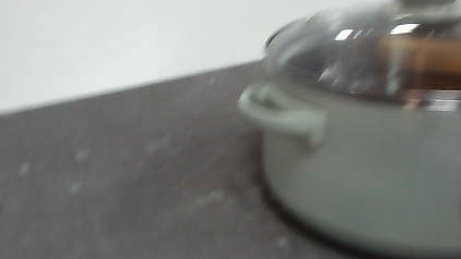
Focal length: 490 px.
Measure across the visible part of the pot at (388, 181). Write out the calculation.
Physical size ≈ 19.2 cm
Opposite edges: (389, 0), (389, 258)
Size in pixels = 258 - 0 = 258 px
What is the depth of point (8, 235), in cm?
44.6
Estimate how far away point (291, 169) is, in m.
0.376
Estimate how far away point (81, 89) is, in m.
0.744
